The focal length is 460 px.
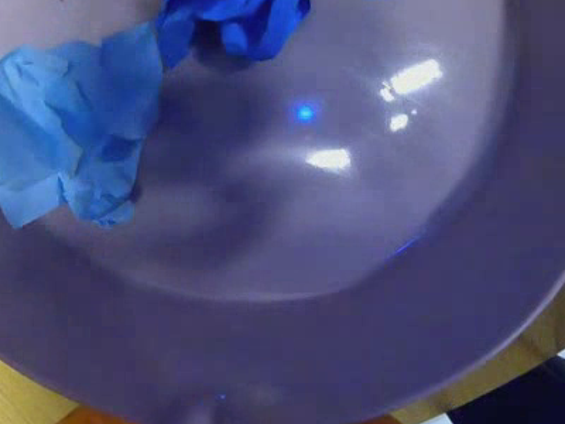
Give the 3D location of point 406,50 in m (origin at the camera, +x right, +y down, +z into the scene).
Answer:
(0.041, -0.057, 0.132)

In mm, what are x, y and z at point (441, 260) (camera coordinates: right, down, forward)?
(49, 17, 133)

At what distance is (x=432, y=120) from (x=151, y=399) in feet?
0.41

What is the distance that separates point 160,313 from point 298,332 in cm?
4.2

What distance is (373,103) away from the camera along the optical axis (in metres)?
0.14

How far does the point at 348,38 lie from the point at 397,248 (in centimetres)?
7.6

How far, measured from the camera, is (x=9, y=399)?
0.503 feet

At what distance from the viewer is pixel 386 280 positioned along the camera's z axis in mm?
137

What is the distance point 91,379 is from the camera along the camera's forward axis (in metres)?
0.10

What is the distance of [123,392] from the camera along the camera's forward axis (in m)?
0.10

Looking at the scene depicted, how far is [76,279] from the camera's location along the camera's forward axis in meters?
0.13

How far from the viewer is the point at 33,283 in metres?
0.12

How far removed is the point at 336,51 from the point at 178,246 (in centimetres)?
8.4

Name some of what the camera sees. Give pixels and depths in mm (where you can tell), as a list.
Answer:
- lighter blue wad (64,127)
- dustpan (254,219): 137 mm

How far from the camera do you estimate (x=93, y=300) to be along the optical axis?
12.4cm
